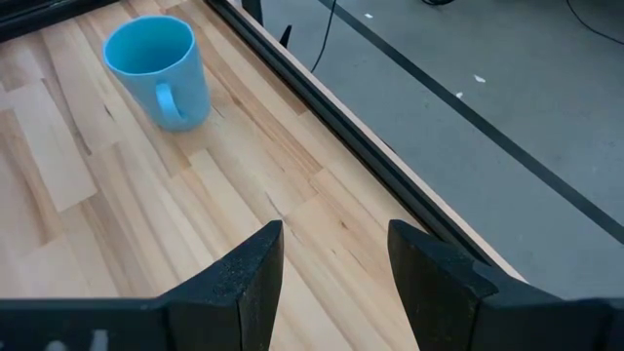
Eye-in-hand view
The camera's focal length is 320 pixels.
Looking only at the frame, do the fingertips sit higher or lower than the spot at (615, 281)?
higher
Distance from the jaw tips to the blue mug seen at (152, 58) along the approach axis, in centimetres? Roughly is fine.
29
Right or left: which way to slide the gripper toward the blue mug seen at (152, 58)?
left
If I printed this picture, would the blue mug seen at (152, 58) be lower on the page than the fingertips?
no
